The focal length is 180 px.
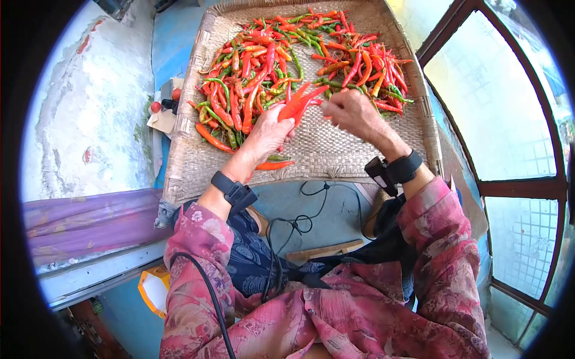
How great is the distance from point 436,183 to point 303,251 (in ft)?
1.98

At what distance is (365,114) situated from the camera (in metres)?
0.24

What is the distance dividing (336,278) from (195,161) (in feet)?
1.30

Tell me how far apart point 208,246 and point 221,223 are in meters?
0.04

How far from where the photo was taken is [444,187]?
0.21 m

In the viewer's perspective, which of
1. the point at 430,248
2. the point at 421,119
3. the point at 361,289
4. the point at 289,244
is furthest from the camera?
the point at 289,244

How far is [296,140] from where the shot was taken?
41.0cm

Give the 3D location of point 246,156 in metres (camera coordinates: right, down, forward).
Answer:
(-0.084, -0.041, 0.264)

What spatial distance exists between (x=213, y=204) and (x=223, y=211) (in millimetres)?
21

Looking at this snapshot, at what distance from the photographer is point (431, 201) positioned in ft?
0.70

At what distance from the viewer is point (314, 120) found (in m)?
0.41

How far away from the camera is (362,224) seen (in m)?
0.70

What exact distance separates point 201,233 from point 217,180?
0.09m

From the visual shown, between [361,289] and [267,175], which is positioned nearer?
[361,289]

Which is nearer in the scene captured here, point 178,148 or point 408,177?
point 408,177

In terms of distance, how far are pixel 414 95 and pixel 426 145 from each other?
0.431 feet

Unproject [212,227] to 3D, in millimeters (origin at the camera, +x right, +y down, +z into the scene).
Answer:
(-135, 67, 250)

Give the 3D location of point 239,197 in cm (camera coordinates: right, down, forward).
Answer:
(-10.1, 2.2, 28.5)

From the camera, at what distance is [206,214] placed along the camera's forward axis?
0.25 meters

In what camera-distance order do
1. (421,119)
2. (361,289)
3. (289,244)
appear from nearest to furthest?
1. (361,289)
2. (421,119)
3. (289,244)

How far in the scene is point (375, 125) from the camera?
0.760 feet

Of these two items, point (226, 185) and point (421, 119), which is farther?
point (421, 119)

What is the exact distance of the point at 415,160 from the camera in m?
0.22
